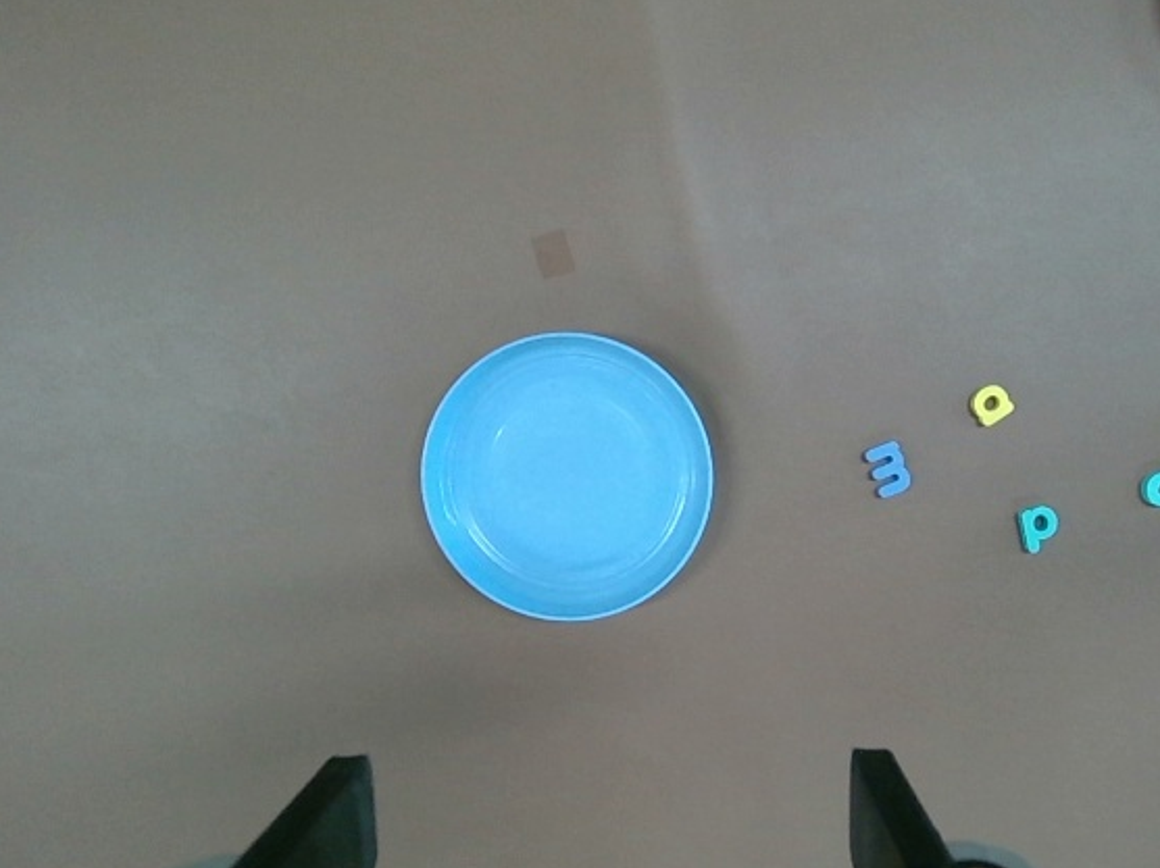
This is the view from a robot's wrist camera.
1. Find the true width of the blue plate at pixel [565, 465]. I need it in cm.
Looks like 19.9 cm.
2. What depth would a depth sensor at the camera report for the blue plate at pixel [565, 465] (cm)?
Estimated at 56.7 cm.
